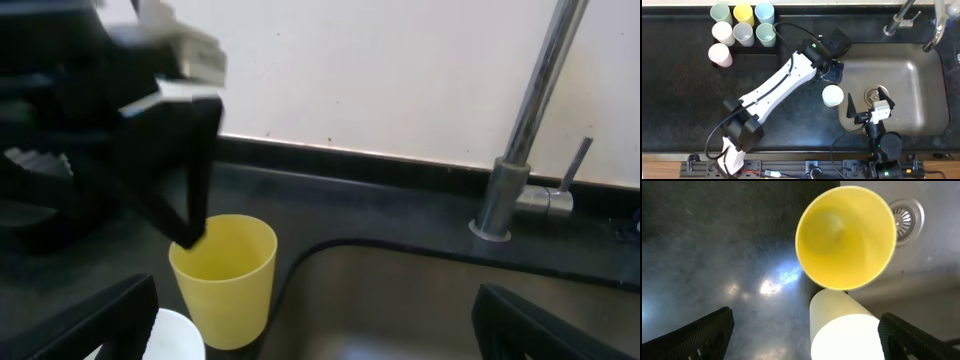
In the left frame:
The faucet @ (520, 150) is to the right of the end effector, true? Return a boolean. True
How far in front of the tool tip does the faucet @ (520, 150) sit along the approach axis, ignoring sideways offset? I need it in inches. Reply in plain English. Around 9.7 inches to go.
